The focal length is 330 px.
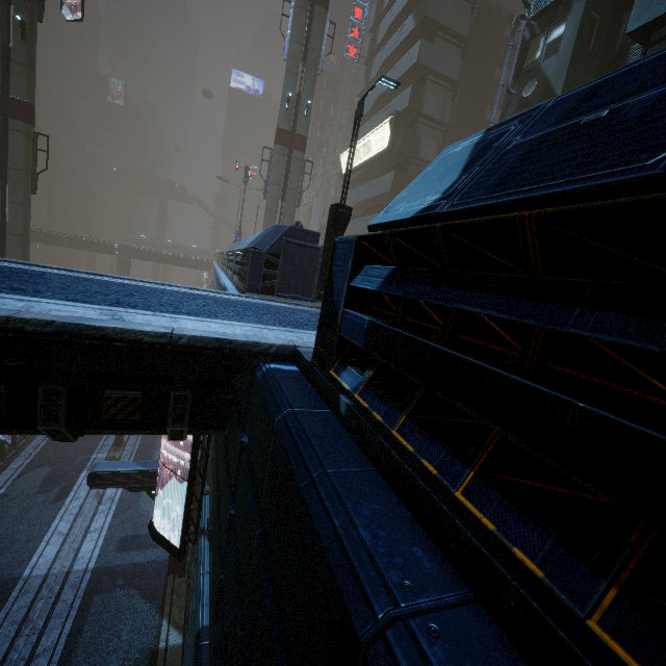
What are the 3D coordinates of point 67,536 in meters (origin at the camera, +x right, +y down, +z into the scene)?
(-11.51, 8.81, 14.41)

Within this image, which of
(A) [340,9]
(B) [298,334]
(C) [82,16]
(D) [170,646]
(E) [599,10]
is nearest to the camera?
(B) [298,334]

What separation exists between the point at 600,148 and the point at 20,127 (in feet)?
89.3

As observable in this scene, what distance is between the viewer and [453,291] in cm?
151

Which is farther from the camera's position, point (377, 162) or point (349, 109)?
point (349, 109)

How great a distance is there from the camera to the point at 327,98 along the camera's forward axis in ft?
163

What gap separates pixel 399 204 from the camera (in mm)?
2375

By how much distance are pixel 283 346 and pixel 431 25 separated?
104ft

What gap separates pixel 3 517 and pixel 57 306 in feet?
59.8

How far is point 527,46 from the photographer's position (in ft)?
47.5

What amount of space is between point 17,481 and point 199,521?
15080 mm

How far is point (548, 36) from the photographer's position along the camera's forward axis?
44.7ft

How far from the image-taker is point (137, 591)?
1267 cm

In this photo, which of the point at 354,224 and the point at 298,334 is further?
the point at 354,224

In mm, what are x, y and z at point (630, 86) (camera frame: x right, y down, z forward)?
(1196, -991, 1341)

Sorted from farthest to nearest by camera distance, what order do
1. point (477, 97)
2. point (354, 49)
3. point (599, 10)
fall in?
point (354, 49) > point (477, 97) > point (599, 10)

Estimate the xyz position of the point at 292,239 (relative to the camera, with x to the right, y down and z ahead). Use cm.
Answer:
(-111, -258, 923)

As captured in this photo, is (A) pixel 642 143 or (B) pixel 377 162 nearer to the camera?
(A) pixel 642 143

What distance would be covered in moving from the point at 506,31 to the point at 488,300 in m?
37.1

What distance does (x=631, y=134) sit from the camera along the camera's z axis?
3.61 feet

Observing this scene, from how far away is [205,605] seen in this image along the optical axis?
6840mm

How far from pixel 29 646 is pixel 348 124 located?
5804cm

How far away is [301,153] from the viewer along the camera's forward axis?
77.4 ft
